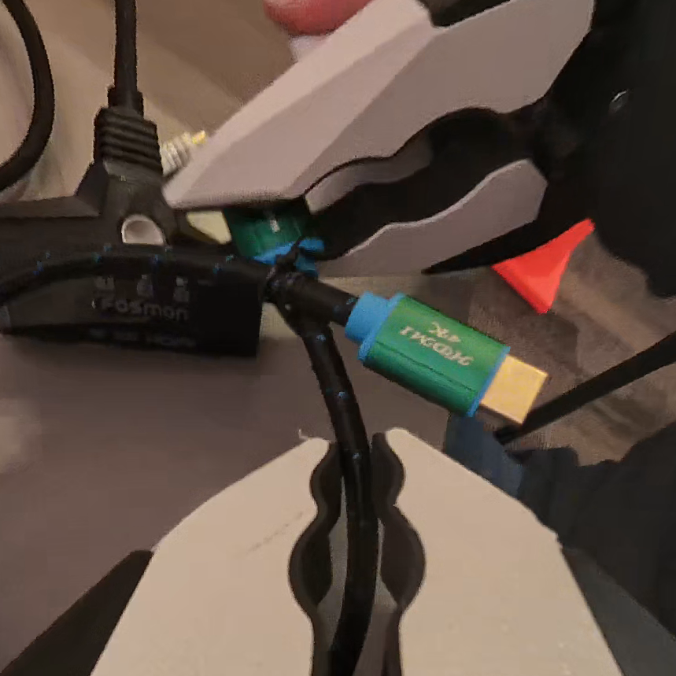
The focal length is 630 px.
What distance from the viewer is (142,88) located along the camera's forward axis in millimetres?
314

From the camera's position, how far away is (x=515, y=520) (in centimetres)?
9.4

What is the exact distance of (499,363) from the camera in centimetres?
13.0

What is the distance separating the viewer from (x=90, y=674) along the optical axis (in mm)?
68

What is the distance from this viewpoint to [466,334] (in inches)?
5.20

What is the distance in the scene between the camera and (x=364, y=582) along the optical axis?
131 millimetres

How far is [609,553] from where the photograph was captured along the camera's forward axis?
0.865 ft
